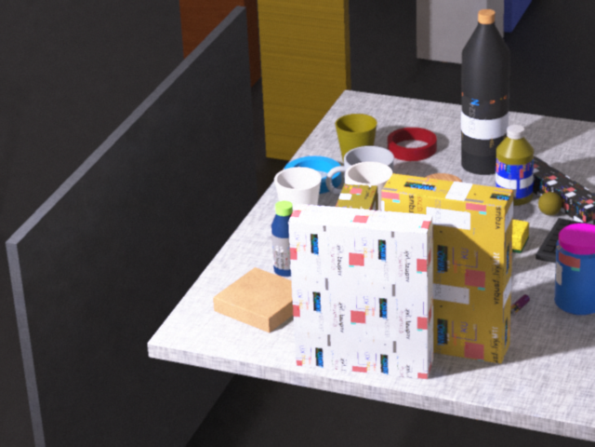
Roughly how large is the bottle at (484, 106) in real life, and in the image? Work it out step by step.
Real span ≈ 31.7 cm
Edges: (483, 174), (487, 9)
Apparent span = √((487 − 483)² + (174 − 9)²) = 165 px
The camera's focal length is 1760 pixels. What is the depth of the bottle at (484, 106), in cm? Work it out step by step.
Depth = focal length × real span / apparent span = 1760 × 31.7 / 165 = 338.1 cm
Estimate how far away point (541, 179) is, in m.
3.201
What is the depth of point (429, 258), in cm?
265.7
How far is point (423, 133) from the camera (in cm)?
341.5
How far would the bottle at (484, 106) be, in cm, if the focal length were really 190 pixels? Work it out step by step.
Depth = focal length × real span / apparent span = 190 × 31.7 / 165 = 36.5 cm
